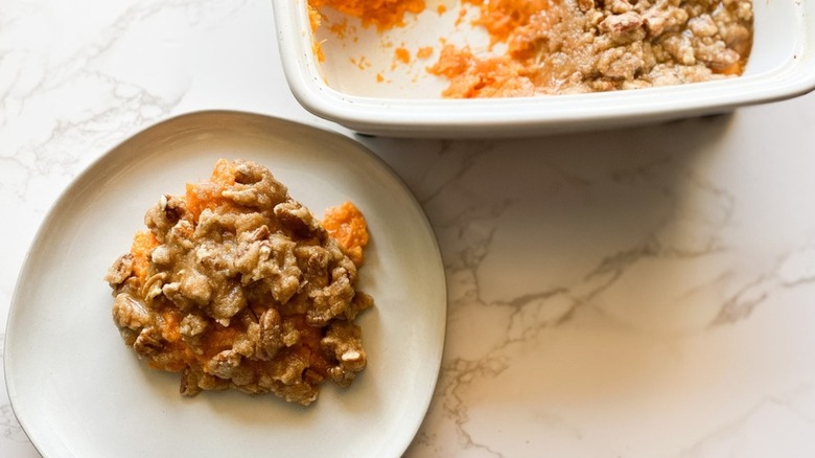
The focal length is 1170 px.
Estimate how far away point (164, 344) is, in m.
0.542
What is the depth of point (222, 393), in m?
0.557
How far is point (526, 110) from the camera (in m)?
0.492
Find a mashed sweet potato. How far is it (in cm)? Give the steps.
Position in the image: (243, 288)
Edges: (118, 258), (356, 315)
Apparent span = sqrt((356 - 118)**2 + (315 - 258)**2) = 245 px
True span ~ 11.3 cm
Distance from the camera = focal length * true span / apparent span = 1170 * 11.3 / 245 = 54.0 cm
